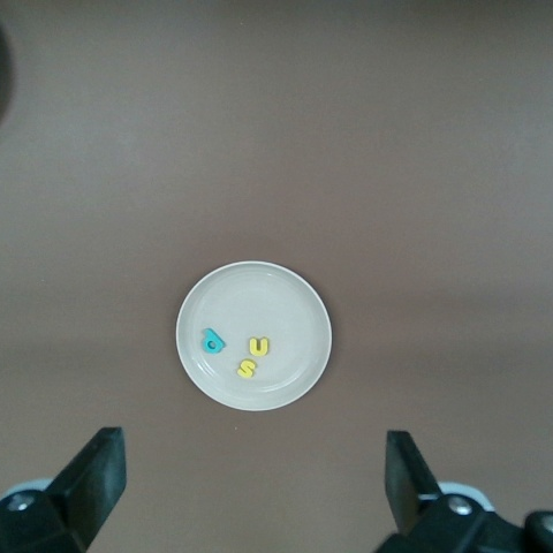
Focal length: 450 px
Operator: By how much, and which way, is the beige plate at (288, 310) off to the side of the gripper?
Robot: right by 15 mm
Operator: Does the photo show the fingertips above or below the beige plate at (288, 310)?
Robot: below
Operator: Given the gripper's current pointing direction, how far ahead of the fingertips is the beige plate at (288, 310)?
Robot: roughly 415 mm
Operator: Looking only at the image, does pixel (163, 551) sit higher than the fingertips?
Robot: no
